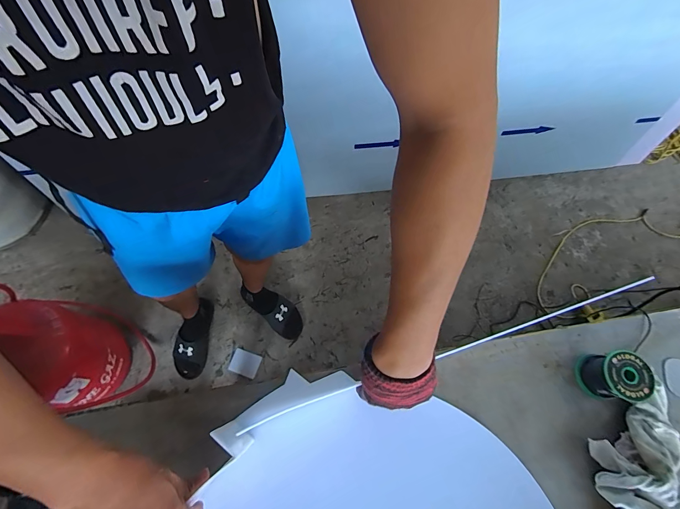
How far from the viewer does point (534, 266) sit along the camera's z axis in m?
1.429

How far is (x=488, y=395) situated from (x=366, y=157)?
1002mm

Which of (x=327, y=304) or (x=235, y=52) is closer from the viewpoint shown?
(x=235, y=52)

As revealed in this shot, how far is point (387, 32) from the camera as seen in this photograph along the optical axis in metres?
0.216

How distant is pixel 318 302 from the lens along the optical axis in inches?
52.77

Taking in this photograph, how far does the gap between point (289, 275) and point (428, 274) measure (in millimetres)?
1092

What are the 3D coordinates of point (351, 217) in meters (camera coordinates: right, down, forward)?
(0.049, -0.160, 1.457)

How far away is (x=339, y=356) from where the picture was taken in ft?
4.176

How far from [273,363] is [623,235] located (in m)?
1.608

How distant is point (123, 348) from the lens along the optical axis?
3.742 ft

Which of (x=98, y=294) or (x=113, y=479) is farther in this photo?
(x=98, y=294)

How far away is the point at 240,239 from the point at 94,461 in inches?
19.03

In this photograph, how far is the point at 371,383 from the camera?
1.292 ft

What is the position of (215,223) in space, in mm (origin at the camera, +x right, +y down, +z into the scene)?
(-209, -52, 570)

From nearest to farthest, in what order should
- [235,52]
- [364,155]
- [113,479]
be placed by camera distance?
[235,52], [113,479], [364,155]

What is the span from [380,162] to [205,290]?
861mm

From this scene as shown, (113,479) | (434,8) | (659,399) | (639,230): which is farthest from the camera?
(639,230)

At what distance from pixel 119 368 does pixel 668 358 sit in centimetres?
138.4

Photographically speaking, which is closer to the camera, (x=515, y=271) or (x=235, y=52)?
(x=235, y=52)

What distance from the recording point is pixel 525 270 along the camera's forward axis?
142.0cm

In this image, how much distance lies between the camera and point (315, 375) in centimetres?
53.5

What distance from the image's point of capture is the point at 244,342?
4.173 ft

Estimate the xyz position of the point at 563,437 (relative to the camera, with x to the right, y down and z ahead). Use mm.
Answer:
(343, 281, 520)
